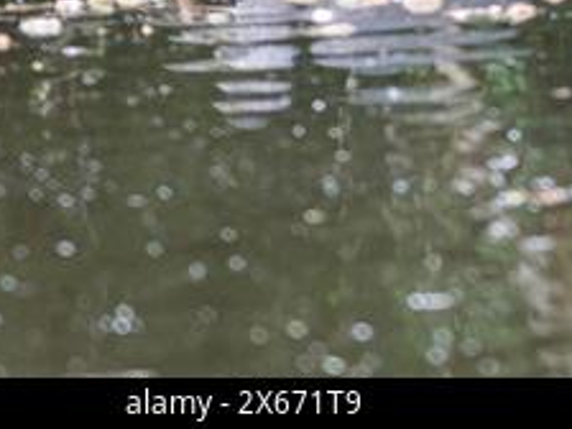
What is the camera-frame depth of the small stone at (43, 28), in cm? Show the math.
Opposite edges: (18, 28), (62, 27)
Real span across the view ≈ 8.7 cm
Apparent span = √((62 − 18)² + (28 − 27)²) = 44 px
Focal length ≈ 2950 px
Depth = focal length × real span ÷ apparent span = 2950 × 8.7 ÷ 44 = 583.3 cm
